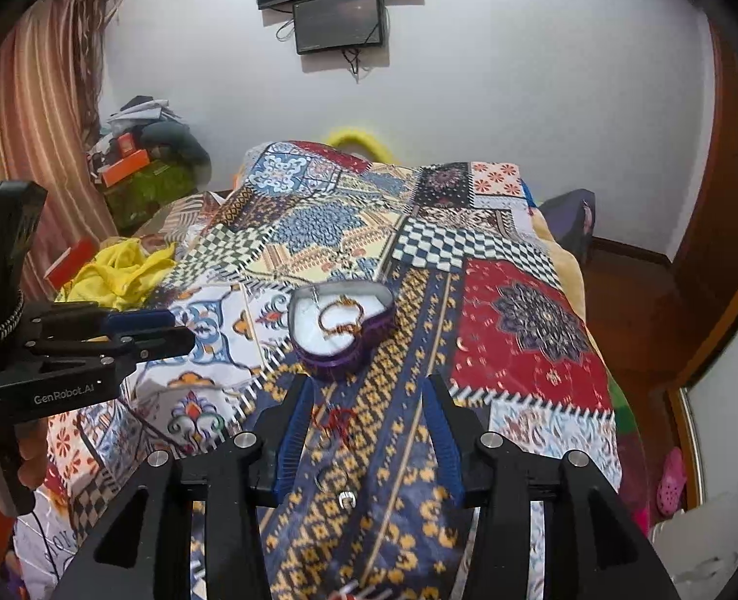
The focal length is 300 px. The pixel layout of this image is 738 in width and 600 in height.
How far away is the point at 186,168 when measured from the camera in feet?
4.694

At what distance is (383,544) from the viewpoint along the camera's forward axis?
0.439 ft

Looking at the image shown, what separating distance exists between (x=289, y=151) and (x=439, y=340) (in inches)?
24.56

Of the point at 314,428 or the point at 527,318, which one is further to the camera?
the point at 527,318

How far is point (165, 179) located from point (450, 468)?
1.823 meters

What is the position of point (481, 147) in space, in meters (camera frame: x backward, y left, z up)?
(-1.206, -0.523, 0.708)

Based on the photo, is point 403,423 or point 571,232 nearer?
point 403,423

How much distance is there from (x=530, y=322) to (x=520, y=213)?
0.426m

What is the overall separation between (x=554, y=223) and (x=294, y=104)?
1.335 m

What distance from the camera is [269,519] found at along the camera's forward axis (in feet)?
0.477

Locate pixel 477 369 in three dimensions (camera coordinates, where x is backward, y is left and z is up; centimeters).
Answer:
(-22.4, -8.6, -5.5)

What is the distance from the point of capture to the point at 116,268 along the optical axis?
52.6 centimetres

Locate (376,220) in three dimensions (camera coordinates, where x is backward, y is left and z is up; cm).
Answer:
(-39.9, -1.0, 10.8)

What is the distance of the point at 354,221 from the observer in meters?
0.396

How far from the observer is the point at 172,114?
3.969 feet

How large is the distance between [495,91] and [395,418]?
1.389 meters

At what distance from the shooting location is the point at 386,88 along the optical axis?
1.110 meters

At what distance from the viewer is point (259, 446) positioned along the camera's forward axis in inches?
2.75

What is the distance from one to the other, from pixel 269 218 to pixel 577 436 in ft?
1.858

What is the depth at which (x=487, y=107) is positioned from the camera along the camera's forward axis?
3.505ft

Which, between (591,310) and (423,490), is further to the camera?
(591,310)

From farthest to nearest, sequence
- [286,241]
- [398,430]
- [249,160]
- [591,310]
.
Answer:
[591,310], [249,160], [286,241], [398,430]

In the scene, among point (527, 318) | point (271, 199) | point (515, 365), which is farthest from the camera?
point (271, 199)
